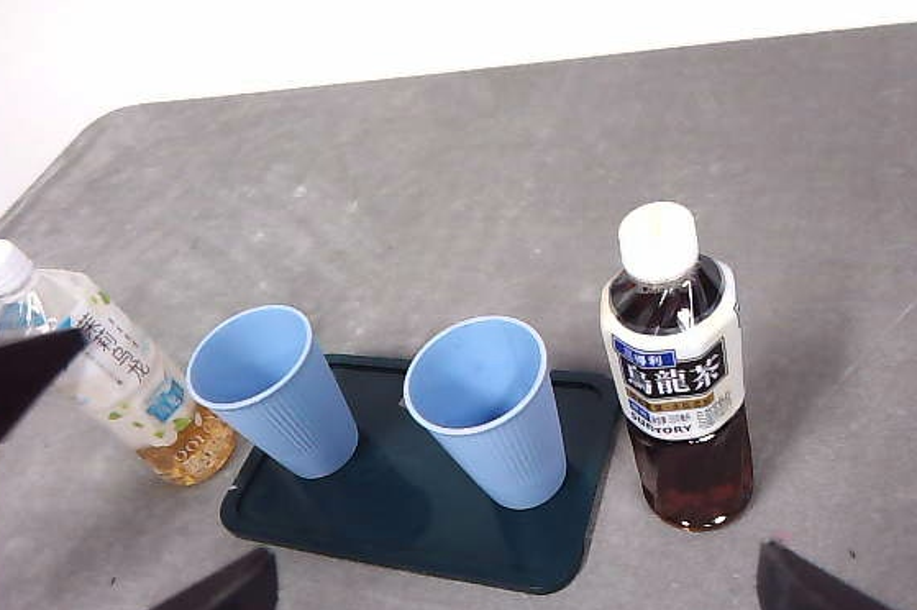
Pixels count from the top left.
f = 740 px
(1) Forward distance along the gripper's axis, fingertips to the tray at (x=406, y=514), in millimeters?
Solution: ~323 millimeters
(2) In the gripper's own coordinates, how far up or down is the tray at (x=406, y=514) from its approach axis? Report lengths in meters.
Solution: 0.181 meters down
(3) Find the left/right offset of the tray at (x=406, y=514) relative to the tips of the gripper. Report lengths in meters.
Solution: 0.074 meters left
